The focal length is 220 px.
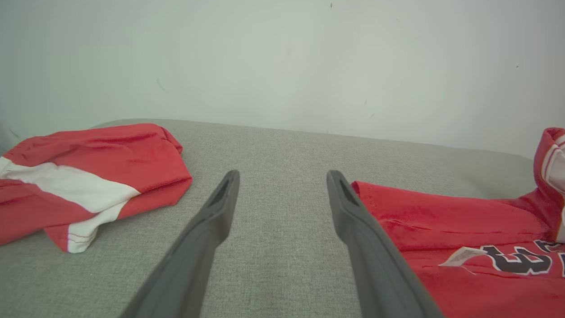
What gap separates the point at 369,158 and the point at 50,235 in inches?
15.63

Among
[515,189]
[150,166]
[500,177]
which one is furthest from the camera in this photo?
[500,177]

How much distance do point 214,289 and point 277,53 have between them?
1.647 feet

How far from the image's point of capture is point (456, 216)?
248 mm

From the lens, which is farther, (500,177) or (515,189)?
(500,177)

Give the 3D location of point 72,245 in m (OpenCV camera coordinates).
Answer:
(-0.176, 0.073, 0.175)

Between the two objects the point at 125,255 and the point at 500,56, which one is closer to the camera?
the point at 125,255

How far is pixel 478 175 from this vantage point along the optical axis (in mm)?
377

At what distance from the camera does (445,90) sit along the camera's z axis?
0.604 metres

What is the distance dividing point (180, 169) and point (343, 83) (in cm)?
47.5

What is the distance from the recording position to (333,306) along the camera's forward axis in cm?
17.3

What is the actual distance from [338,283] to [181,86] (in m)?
0.552

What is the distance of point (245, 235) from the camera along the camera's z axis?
0.693ft

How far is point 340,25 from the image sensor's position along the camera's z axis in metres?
0.501

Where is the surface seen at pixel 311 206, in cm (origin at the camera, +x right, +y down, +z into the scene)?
(3.2, 5.4, 25.0)

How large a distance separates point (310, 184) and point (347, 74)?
15.60 inches

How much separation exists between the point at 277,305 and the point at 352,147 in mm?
298

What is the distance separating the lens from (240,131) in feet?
1.331

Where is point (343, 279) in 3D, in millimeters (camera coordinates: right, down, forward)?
(51, 103, 190)

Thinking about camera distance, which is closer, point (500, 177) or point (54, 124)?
point (500, 177)

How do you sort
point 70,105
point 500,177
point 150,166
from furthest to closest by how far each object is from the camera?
point 70,105
point 500,177
point 150,166

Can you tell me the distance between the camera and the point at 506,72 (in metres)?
0.586

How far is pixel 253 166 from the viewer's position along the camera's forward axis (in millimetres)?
301
